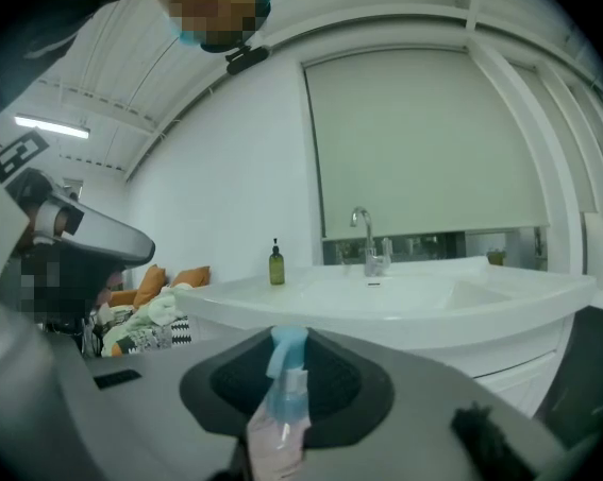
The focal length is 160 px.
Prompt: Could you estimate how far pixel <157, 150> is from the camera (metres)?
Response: 1.712

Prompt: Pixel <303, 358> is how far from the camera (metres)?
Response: 0.091

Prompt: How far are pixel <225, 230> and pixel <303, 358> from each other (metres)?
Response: 1.006

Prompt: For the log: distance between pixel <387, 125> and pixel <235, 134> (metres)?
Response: 1.023

